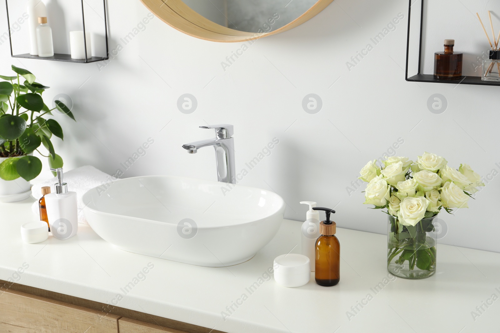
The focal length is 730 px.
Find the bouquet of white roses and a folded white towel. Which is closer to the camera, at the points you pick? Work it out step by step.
Bouquet of white roses: at (416, 200), depth ≈ 150.5 cm
Folded white towel: at (74, 184), depth ≈ 199.6 cm
Comparison: 150.5 < 199.6
Closer to the camera: bouquet of white roses
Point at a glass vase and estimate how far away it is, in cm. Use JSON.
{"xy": [411, 248], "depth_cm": 158.3}
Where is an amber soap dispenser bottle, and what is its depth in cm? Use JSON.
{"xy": [327, 252], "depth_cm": 156.0}
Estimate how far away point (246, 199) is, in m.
1.834
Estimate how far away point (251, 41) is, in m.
1.857
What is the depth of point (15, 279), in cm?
164.7
